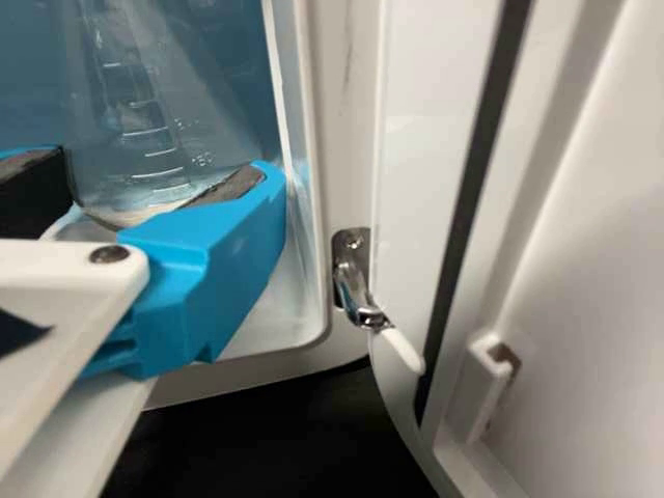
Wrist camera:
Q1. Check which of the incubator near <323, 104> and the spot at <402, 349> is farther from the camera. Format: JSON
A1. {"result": "spot at <402, 349>"}

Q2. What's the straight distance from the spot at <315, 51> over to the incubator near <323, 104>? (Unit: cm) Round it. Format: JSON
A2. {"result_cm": 1}

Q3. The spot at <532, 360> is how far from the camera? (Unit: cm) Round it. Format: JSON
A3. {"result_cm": 8}

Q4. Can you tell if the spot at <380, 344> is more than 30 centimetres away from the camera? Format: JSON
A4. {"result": false}

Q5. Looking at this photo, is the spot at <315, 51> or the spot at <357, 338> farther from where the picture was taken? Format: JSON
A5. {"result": "spot at <357, 338>"}

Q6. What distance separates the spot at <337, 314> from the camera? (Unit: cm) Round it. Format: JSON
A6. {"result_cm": 15}

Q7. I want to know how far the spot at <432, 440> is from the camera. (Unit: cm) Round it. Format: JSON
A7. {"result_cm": 12}

